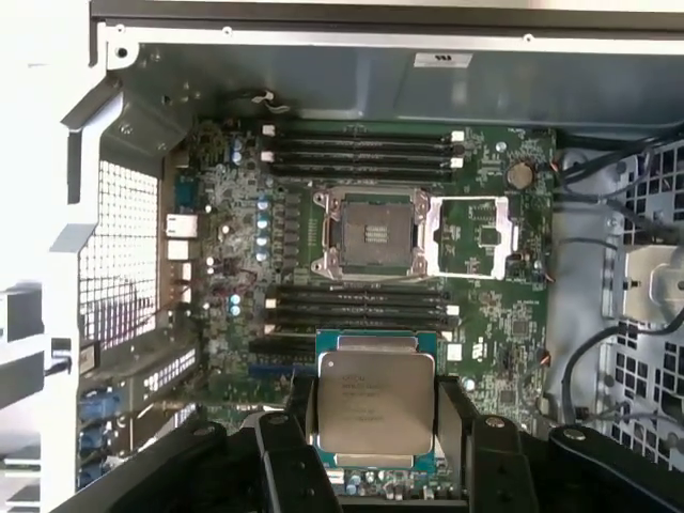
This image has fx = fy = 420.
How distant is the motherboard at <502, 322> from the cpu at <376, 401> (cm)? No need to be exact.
23cm
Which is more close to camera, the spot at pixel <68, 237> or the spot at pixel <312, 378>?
The spot at pixel <312, 378>
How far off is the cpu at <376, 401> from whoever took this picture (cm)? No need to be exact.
16cm
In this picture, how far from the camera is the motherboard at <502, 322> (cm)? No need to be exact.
35cm
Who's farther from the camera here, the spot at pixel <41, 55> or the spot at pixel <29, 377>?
The spot at pixel <29, 377>
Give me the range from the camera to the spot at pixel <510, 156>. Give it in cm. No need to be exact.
34cm
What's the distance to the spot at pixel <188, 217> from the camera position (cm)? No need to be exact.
32cm
